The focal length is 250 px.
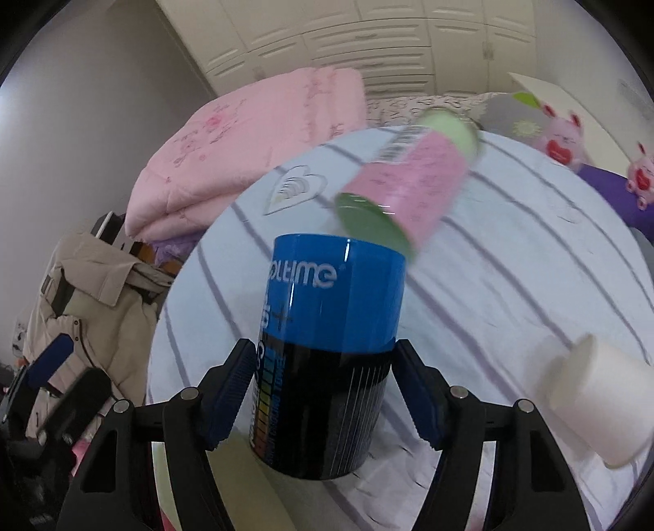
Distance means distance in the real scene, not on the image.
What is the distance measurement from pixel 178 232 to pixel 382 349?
0.94m

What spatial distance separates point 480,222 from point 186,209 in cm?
83.9

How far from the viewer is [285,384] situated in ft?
0.28

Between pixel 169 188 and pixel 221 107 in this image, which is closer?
pixel 169 188

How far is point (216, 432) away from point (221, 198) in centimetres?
74.2

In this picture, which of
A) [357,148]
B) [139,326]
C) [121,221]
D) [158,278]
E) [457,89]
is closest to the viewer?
[357,148]

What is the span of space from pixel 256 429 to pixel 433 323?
12.3cm

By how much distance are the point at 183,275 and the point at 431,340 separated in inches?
9.68

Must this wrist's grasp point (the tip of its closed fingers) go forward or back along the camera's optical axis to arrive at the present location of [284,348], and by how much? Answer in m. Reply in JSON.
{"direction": "back", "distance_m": 0.041}

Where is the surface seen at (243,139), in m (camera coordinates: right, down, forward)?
(-0.254, -0.456, 0.691)

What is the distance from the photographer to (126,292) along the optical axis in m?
0.59

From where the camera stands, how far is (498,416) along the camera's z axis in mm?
61

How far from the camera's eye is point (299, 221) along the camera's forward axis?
0.733 feet

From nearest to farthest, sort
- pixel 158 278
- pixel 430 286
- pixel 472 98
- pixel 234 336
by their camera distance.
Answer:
pixel 430 286 → pixel 234 336 → pixel 158 278 → pixel 472 98

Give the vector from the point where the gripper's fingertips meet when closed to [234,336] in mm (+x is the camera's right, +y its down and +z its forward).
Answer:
(-72, 9, 62)

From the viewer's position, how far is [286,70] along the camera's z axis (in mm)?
1286

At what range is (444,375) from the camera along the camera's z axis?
13.6cm

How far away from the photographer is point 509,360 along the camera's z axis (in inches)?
4.87

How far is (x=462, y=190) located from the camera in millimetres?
188

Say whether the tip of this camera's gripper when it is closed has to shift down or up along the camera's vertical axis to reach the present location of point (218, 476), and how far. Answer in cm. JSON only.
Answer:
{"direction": "down", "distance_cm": 11.1}

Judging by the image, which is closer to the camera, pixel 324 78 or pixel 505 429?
pixel 505 429

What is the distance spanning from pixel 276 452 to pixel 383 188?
0.468 feet

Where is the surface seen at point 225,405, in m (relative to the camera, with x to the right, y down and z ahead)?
(-0.035, 0.044, 0.077)

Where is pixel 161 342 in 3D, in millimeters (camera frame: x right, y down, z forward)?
(-165, 63, 215)

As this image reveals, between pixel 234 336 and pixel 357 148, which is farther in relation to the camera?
pixel 357 148

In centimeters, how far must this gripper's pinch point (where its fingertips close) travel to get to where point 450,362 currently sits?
8.2

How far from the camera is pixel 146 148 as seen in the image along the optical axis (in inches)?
72.80
